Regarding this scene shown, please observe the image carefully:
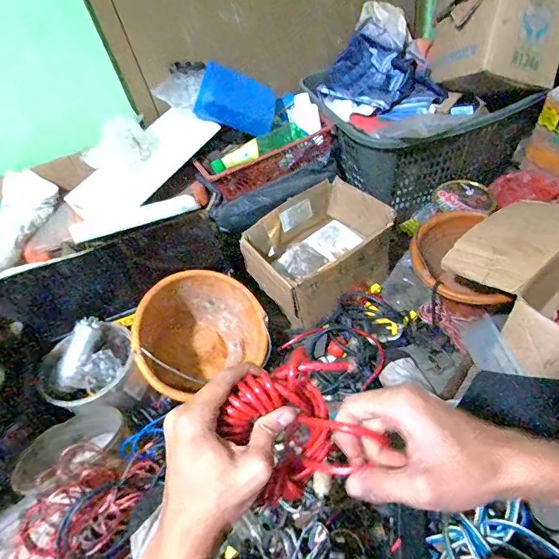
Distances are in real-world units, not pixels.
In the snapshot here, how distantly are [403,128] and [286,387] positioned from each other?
70.1cm

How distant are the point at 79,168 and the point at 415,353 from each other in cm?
87.4

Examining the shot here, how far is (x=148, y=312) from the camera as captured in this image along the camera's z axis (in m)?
0.78

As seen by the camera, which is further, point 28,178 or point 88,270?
point 28,178

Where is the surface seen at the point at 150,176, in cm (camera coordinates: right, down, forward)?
(-27.9, -22.9, 91.0)

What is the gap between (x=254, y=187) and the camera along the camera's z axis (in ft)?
3.10

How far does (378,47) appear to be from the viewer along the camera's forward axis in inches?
41.08

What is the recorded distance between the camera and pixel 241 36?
989 millimetres

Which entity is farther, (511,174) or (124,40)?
(511,174)

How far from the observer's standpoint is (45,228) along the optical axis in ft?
3.06

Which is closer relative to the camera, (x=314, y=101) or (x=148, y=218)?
(x=148, y=218)

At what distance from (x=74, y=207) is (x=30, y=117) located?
23.1cm

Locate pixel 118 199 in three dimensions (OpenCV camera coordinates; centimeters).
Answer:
(-34.3, -17.6, 91.0)

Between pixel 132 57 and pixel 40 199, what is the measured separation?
0.38 meters

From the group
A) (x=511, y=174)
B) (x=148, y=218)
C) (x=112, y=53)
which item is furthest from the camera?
(x=511, y=174)

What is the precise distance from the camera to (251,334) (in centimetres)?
86.5

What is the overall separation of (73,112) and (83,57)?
0.398ft

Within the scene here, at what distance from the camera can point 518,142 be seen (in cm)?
94.4

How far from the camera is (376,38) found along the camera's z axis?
3.408 feet

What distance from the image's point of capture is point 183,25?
0.90 metres

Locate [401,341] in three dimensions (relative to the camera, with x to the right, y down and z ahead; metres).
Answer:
(0.270, 0.133, 0.879)

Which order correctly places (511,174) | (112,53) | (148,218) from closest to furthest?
1. (148,218)
2. (112,53)
3. (511,174)

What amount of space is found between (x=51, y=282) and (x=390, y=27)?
100.7cm
